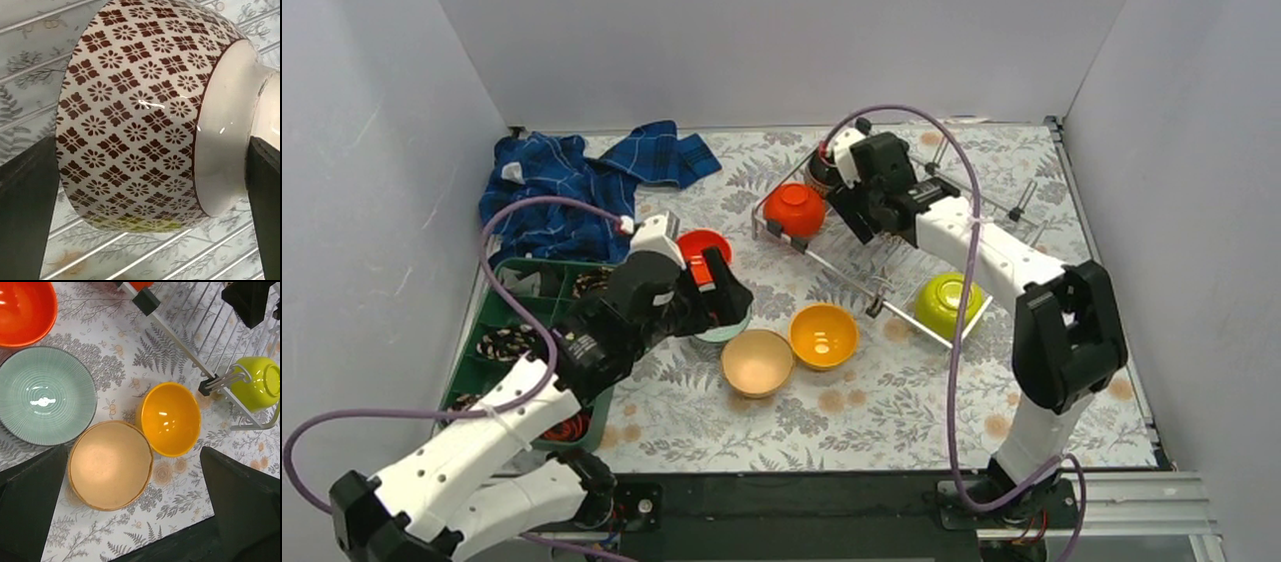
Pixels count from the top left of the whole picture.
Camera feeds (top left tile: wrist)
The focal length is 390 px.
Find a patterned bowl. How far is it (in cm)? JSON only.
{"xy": [148, 93], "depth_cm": 12.4}
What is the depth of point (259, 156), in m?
0.129
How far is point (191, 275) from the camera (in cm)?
33.0
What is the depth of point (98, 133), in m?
0.126
